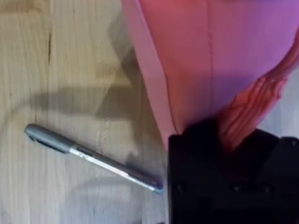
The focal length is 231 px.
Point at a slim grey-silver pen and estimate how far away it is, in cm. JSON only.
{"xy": [92, 158], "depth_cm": 22.5}
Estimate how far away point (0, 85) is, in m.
0.220
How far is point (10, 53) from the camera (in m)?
0.223
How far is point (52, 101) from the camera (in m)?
0.227
